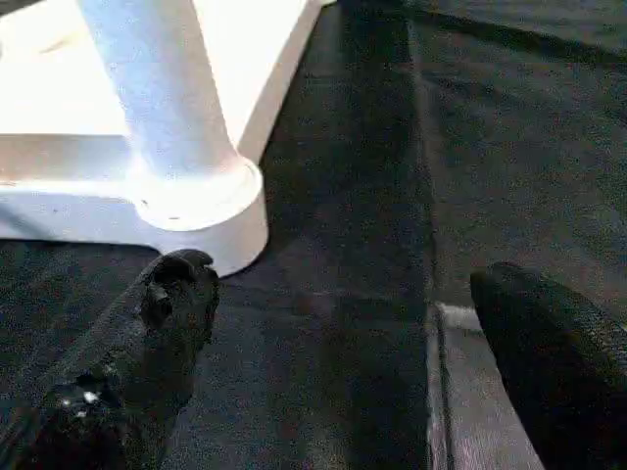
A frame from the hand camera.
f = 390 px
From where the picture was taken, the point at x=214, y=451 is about 14.5 cm away.
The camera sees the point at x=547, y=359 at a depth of 7.1 cm.
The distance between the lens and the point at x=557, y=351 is 6.8 cm.
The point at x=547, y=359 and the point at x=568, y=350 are 0.6 cm apart.
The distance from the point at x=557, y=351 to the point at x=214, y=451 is 12.8 cm.
